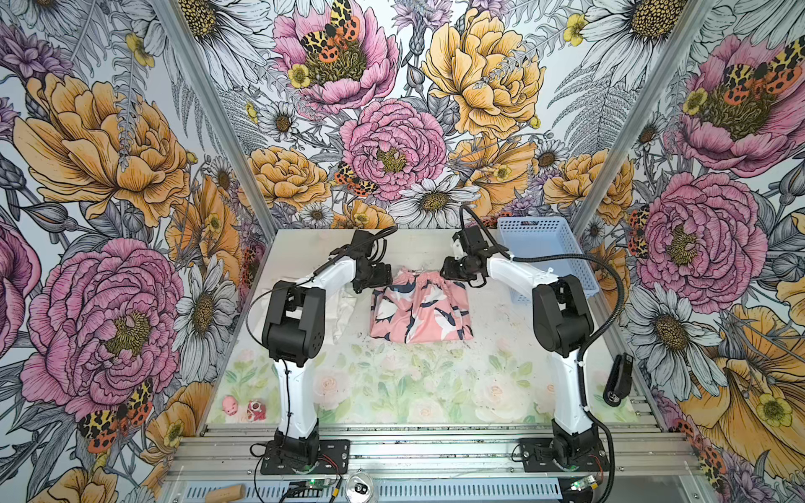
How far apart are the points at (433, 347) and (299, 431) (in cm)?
42.6
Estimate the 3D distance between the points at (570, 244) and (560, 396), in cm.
63.6
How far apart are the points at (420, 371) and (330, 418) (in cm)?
26.1
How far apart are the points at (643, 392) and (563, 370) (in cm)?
49.5
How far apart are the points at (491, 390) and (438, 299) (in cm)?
29.0
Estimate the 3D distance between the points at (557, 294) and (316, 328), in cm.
45.8
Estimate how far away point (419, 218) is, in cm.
123.7
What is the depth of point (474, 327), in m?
0.97
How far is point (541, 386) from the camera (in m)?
0.86
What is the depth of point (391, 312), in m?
0.94
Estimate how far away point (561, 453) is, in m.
0.67
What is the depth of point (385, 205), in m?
1.19
